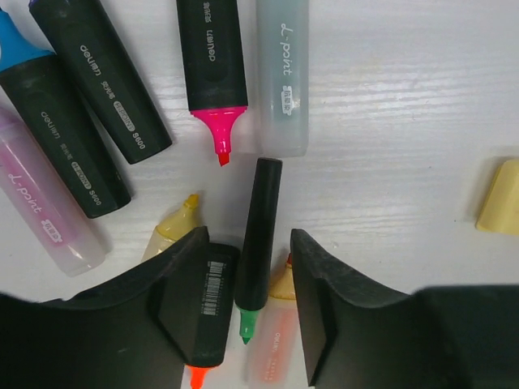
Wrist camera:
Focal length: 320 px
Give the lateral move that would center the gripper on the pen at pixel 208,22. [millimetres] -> Should be 16 millimetres left.
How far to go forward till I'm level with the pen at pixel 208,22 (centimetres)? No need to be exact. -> 6 centimetres.
